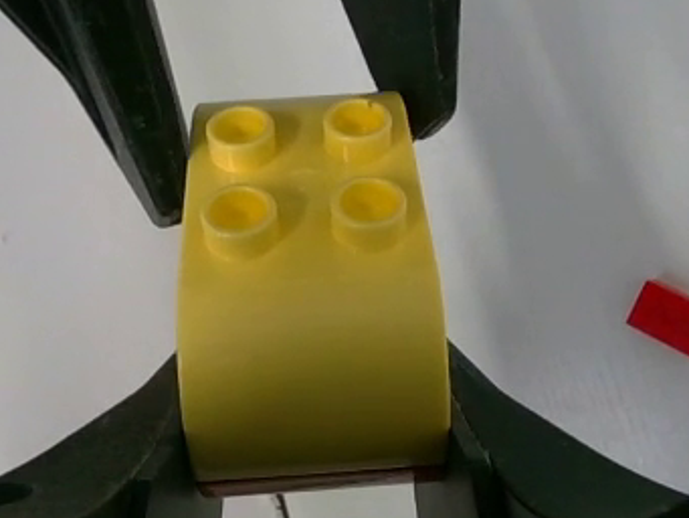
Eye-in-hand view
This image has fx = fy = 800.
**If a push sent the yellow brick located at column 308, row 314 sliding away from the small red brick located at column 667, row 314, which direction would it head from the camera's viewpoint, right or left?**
left

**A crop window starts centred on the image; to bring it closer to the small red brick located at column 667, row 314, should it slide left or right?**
right

